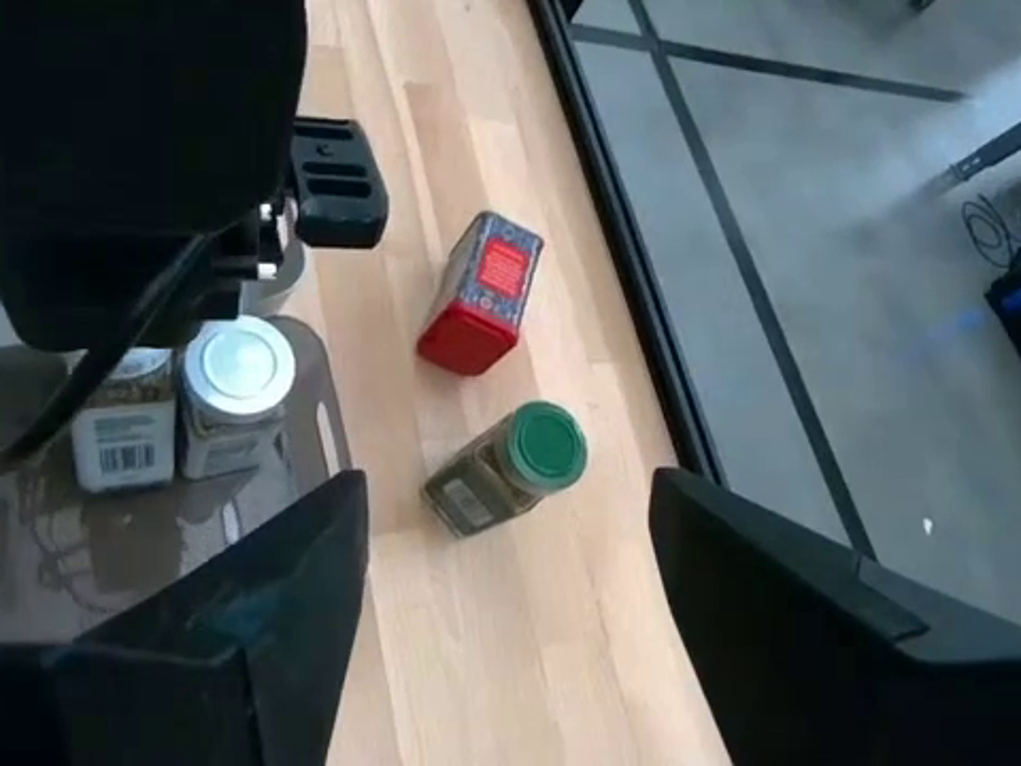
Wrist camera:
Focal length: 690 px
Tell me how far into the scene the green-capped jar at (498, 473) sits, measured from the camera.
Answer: 34.3 centimeters
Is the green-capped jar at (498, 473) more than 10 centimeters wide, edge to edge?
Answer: nope
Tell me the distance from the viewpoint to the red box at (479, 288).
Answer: 40.8 centimeters
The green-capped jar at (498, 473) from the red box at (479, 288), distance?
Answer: 11.9 centimeters
